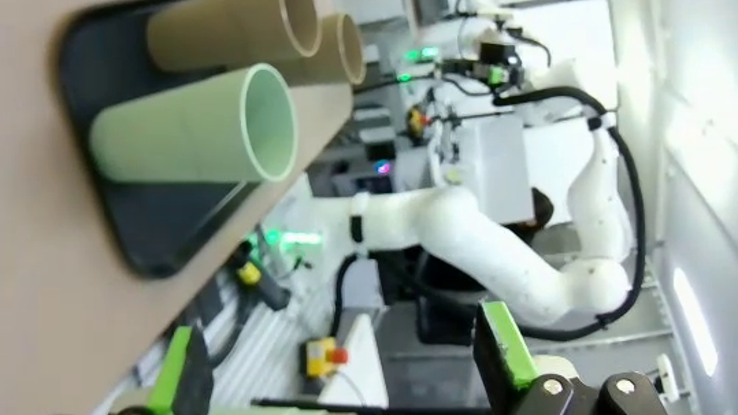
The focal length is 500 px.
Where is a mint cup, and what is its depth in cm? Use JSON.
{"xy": [223, 128], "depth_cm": 33.0}
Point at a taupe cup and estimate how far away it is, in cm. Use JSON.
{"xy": [244, 23], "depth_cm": 42.2}
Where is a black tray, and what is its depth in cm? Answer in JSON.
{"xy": [162, 222], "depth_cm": 47.5}
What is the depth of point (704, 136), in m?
2.694
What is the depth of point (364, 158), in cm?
279.0
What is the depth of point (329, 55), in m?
0.533
